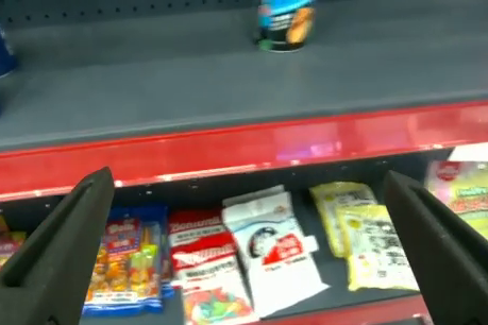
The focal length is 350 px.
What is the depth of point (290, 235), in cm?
67.2
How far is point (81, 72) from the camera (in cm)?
38.6
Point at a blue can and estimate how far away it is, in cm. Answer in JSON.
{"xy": [289, 33], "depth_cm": 38.6}
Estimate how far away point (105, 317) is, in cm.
61.1
